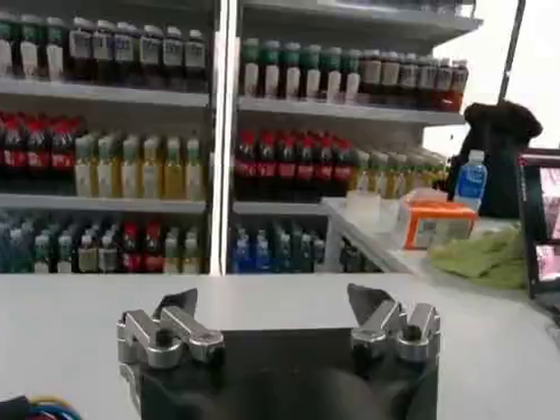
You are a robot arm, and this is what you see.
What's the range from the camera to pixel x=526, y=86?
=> 2.091 m
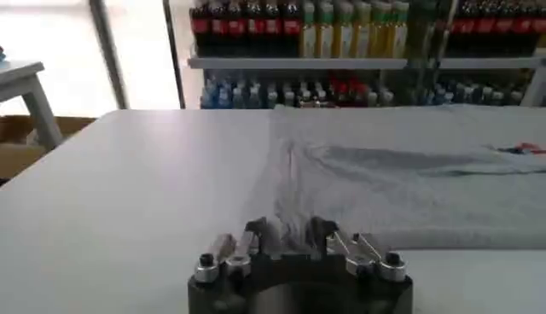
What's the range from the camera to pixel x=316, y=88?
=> 1.284 m
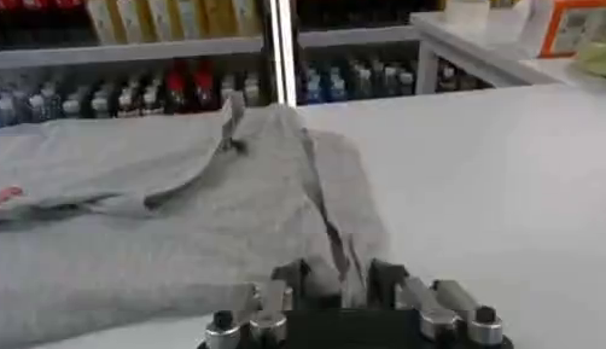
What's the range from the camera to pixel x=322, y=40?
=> 1.122 m
